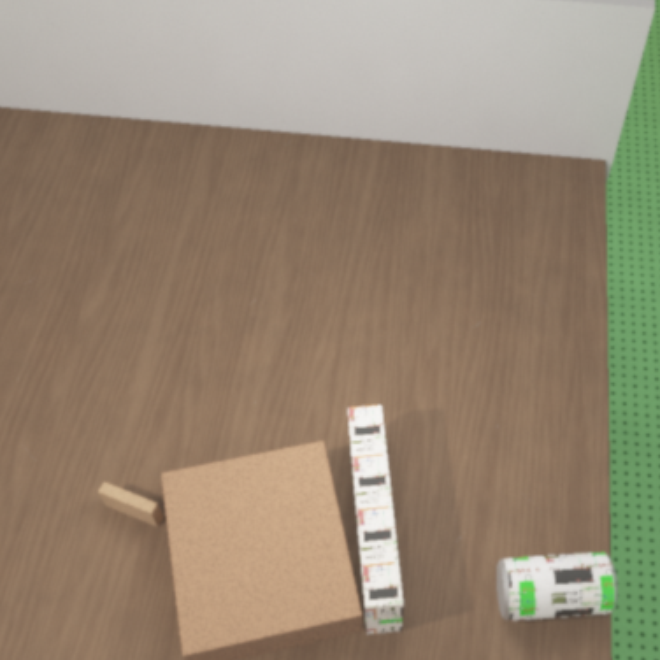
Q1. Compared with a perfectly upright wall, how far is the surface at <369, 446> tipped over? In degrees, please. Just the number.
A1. 90

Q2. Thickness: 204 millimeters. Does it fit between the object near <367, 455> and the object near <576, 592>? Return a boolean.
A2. false

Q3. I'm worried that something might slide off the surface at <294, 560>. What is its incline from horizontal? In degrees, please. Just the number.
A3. 0

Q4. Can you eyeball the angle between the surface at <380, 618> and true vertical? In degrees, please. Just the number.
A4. 0

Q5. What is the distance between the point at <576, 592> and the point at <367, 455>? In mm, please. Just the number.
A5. 270

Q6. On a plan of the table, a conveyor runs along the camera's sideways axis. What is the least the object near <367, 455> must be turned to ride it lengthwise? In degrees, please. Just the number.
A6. 86

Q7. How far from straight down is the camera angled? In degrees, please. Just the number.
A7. 35

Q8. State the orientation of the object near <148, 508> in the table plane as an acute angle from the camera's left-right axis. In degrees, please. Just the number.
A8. 25

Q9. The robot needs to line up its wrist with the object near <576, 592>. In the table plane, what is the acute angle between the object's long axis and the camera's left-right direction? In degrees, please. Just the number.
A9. 2

